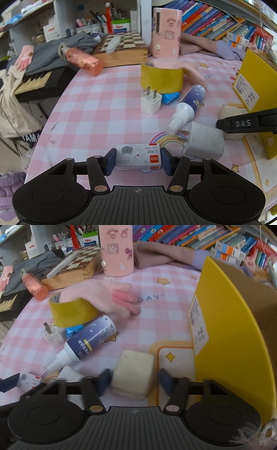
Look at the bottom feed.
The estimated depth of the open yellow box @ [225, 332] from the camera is 10.0 centimetres.
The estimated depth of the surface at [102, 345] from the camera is 19.3 centimetres.
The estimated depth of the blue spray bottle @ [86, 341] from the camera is 16.4 centimetres.
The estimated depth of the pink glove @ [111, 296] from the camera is 19.6 centimetres.
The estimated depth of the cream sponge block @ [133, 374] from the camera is 13.8 centimetres.
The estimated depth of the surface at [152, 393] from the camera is 15.1 centimetres.
